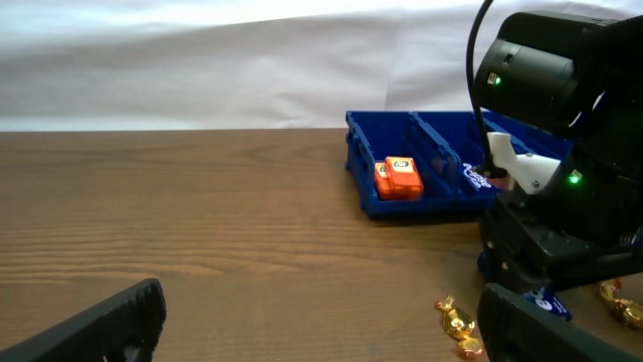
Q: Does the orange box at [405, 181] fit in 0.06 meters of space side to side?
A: Yep.
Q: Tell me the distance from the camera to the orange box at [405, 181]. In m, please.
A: 0.385 meters.
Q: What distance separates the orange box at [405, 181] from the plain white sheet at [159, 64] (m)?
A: 0.435 meters.
